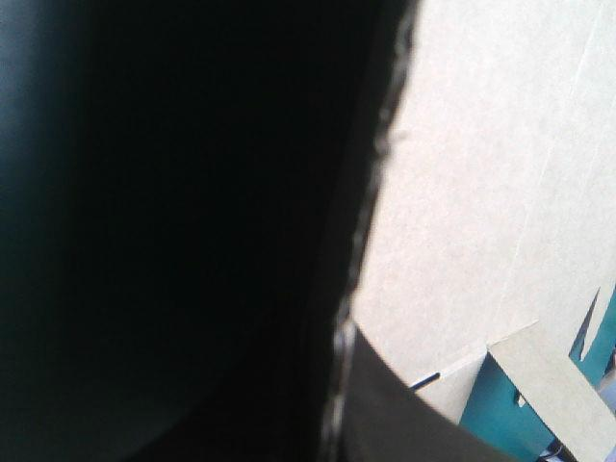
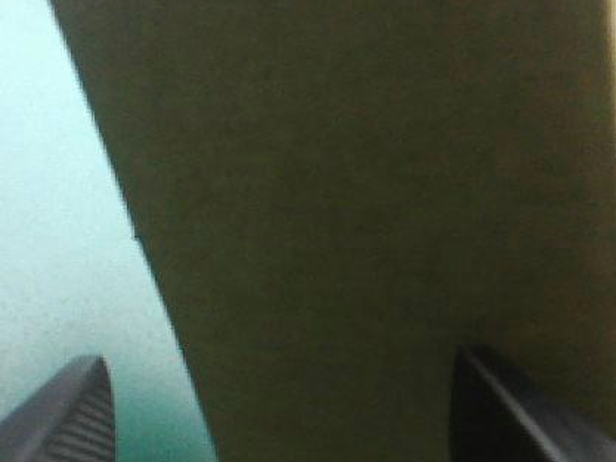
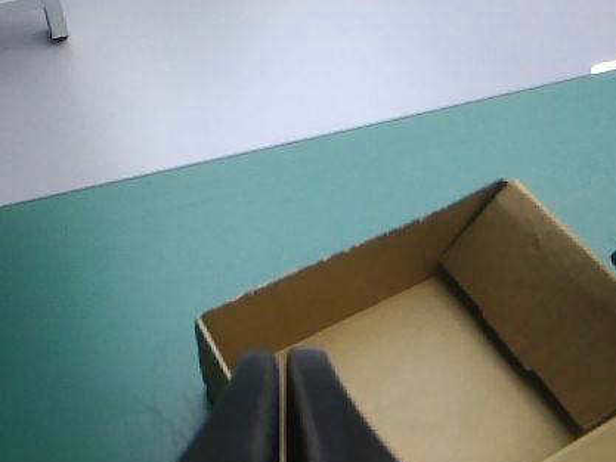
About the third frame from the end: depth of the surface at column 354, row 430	65 millimetres
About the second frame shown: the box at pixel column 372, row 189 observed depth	120 millimetres
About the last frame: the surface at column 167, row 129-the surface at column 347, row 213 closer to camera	the surface at column 347, row 213
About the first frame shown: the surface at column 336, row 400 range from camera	74 millimetres
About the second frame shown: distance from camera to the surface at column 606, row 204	102 millimetres
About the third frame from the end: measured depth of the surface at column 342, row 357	87 millimetres
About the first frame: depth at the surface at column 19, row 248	87 millimetres
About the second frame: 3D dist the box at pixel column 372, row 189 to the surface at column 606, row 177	36 millimetres
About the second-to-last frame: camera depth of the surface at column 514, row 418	94 millimetres
